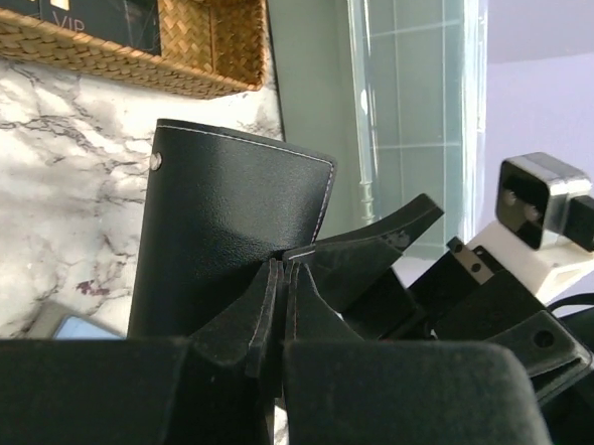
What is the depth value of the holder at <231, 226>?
14.6 cm
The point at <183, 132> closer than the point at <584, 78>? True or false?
true
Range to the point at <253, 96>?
42.7 cm
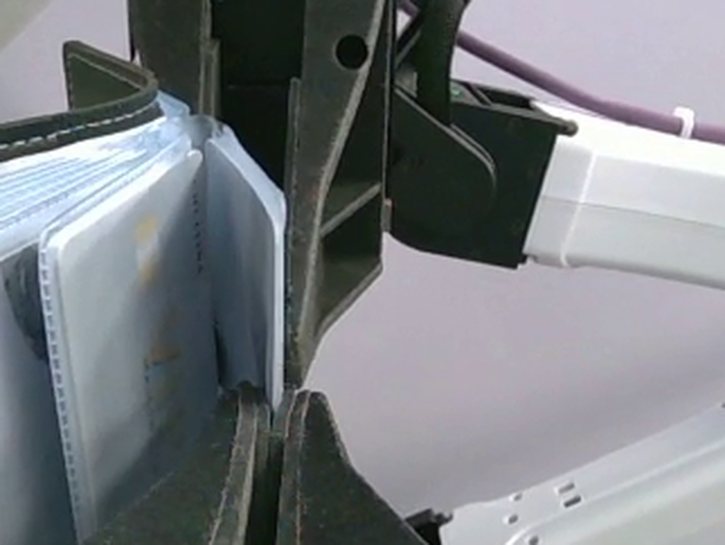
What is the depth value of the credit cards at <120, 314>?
12.5 cm
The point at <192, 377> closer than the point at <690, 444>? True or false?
true
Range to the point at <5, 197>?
12.3 cm
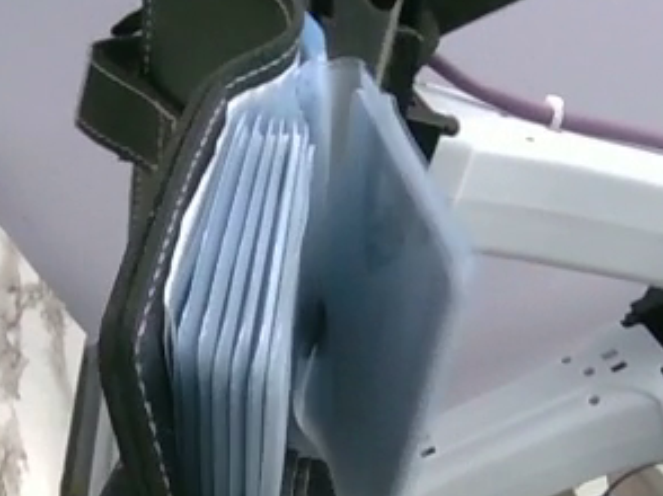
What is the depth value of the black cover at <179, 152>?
11.6 cm
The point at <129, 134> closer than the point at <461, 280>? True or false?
false
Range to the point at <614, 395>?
43.9 cm
